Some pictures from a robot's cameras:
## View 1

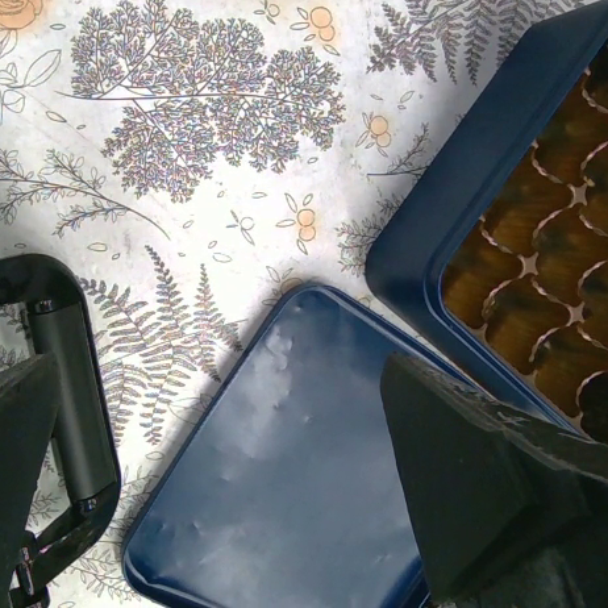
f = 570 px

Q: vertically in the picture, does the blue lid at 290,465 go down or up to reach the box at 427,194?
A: up
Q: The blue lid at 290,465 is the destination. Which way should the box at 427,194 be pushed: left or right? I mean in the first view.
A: left
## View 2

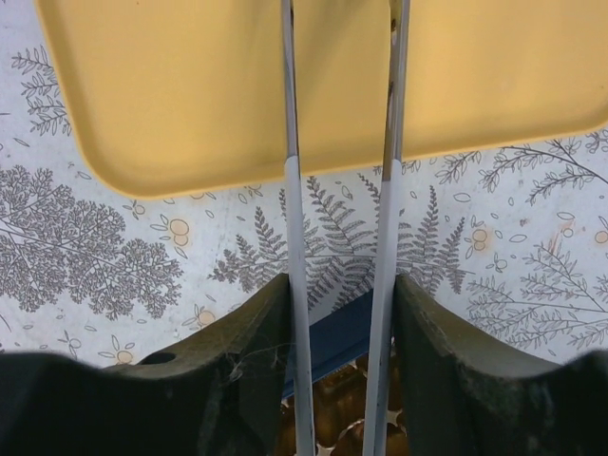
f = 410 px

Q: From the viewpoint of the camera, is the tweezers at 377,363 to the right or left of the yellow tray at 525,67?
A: left
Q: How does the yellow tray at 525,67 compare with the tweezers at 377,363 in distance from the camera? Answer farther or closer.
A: farther
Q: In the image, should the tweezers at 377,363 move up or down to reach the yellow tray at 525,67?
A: up
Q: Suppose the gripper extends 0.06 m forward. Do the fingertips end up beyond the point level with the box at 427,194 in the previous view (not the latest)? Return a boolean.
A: false
